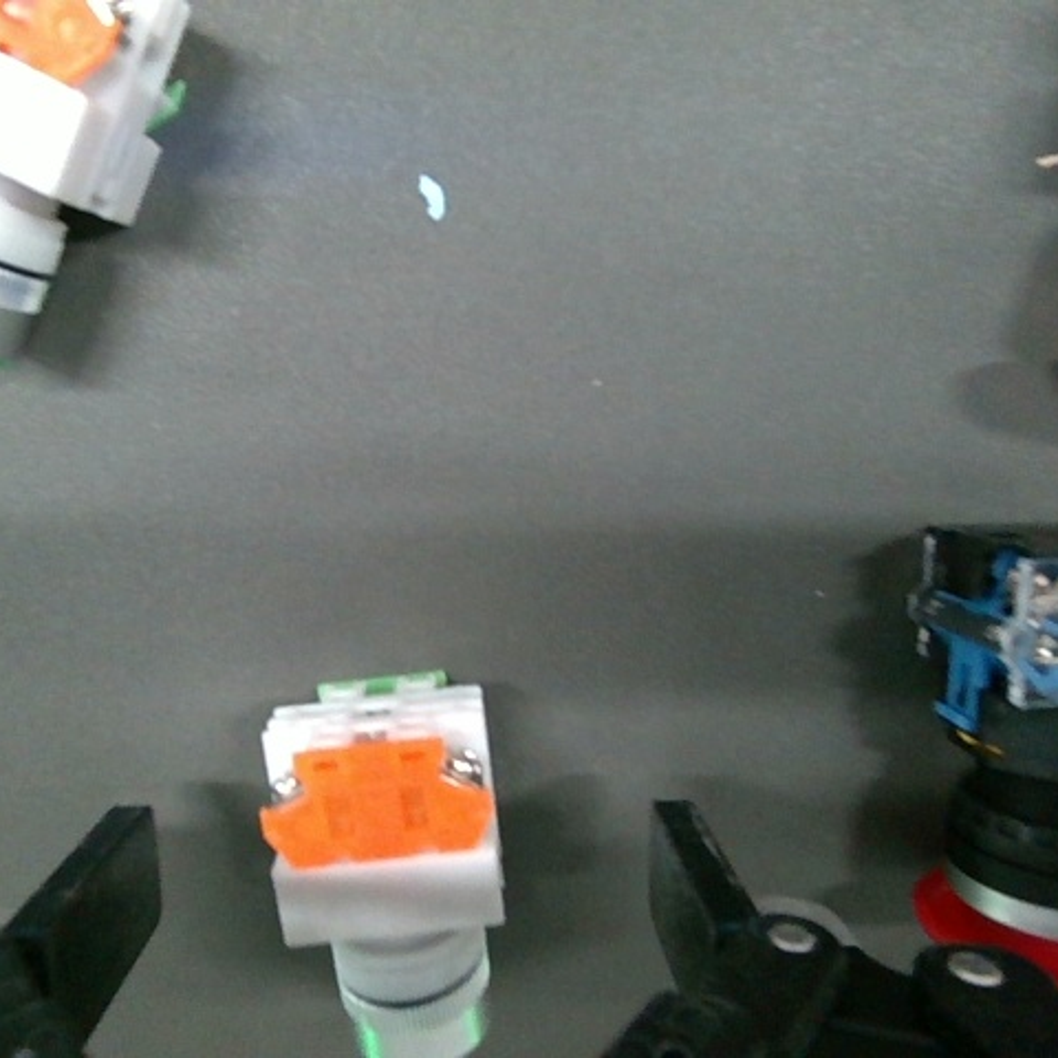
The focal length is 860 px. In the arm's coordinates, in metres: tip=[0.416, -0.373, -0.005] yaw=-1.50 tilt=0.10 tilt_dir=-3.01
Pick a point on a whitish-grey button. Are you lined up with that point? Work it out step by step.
Whitish-grey button: pixel (384, 849)
Going straight down, the gripper lands at: (407, 861)
Gap right in the picture ~ -0.002 m
Gap up in the picture ~ 0.017 m
Picture right, in the arm's axes = (cos(yaw), sin(yaw)) = (cos(-1.50), sin(-1.50)) = (0.071, -0.997)
Picture up, in the arm's axes = (-sin(yaw), cos(yaw)) = (0.997, 0.071)
Move = gap right * picture right + gap up * picture up = -0.002 * (0.071, -0.997) + 0.017 * (0.997, 0.071) = (0.017, 0.003) m
Target = tip + move = (0.416, -0.373) + (0.017, 0.003) = (0.433, -0.370) m
Length of the move = sqrt(0.017**2 + 0.003**2) = 0.017 m
Lined up (within 0.02 m)? 0.017 < 0.02, so yes
